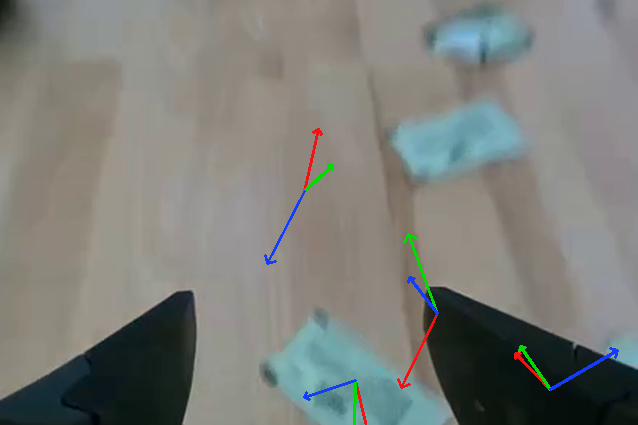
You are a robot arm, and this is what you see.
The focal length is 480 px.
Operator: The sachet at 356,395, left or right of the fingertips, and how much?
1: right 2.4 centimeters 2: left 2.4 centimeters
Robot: 1
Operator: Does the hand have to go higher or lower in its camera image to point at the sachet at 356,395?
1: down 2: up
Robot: 1
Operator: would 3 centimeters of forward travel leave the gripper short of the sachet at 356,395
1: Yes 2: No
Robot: 1
